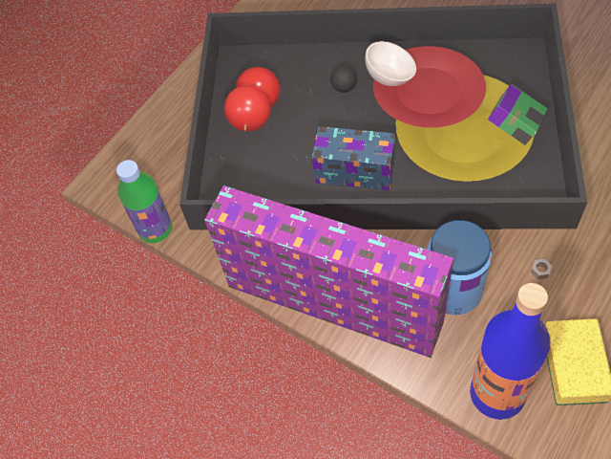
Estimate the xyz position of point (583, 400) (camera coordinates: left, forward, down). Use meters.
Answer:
(-0.371, 1.071, 0.227)

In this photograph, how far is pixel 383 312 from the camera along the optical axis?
107.1 centimetres

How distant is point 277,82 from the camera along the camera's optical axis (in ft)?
4.434

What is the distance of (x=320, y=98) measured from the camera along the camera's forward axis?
1.392 m

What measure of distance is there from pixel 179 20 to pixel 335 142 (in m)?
1.479

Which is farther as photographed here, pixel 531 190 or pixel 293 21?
pixel 293 21

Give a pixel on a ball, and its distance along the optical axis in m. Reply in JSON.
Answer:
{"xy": [344, 78], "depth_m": 1.358}

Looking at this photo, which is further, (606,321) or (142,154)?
(142,154)

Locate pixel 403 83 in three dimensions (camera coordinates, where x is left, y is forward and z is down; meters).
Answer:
(-0.160, 1.317, -0.239)

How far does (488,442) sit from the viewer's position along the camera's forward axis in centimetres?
107.2

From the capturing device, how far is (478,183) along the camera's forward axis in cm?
127.7

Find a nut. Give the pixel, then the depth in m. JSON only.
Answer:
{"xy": [541, 264], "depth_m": 1.191}

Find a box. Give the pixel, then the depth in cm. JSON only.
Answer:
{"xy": [353, 158], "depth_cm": 123.4}

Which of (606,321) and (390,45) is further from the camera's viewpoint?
(390,45)

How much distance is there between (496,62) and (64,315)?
1.259 metres

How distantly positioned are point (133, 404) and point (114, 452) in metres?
0.117

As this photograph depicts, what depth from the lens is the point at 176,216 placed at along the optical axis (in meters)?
1.296

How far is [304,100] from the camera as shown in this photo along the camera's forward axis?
139.3cm

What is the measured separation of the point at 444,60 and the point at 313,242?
517 millimetres

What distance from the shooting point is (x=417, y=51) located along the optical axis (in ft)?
4.541
